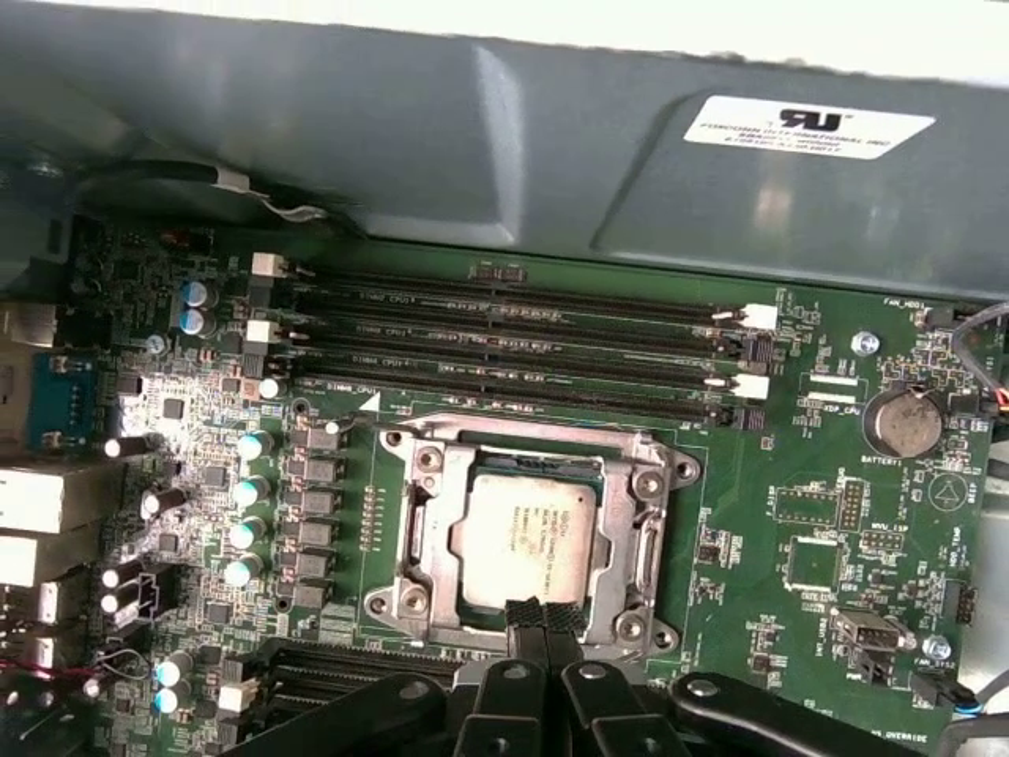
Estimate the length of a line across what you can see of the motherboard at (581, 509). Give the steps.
Physical span ≈ 27.9 cm
Opposite edges: (125, 490), (976, 527)
Span in the image = √((976 - 125)² + (527 - 490)²) = 852 px
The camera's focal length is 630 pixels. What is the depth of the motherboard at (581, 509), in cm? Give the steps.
Distance = focal length · physical span / span in the image = 630 · 27.9 / 852 = 20.6 cm
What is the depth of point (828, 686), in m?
0.20
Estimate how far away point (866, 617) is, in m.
0.20
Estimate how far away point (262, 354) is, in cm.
19.0
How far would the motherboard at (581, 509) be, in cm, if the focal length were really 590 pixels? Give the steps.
Distance = focal length · physical span / span in the image = 590 · 27.9 / 852 = 19.3 cm
